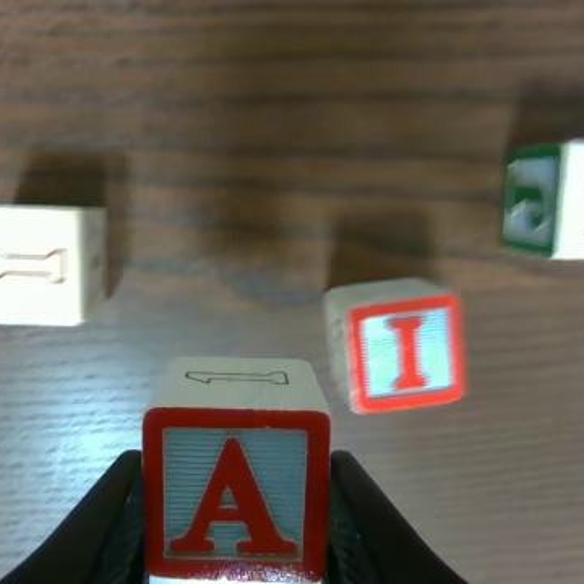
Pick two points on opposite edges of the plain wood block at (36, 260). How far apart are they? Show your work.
True size ~ 3.0 cm
Edges: (36, 206), (36, 325)
Size in pixels = 325 - 206 = 119 px
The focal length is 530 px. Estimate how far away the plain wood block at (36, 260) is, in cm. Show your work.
Distance = focal length * true size / size in pixels = 530 * 3.0 / 119 = 13.4 cm
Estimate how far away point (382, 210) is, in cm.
16.2
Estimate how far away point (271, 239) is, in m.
0.163
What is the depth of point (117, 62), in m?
0.155
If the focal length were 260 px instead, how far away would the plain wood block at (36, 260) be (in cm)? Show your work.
Distance = focal length * true size / size in pixels = 260 * 3.0 / 119 = 6.6 cm
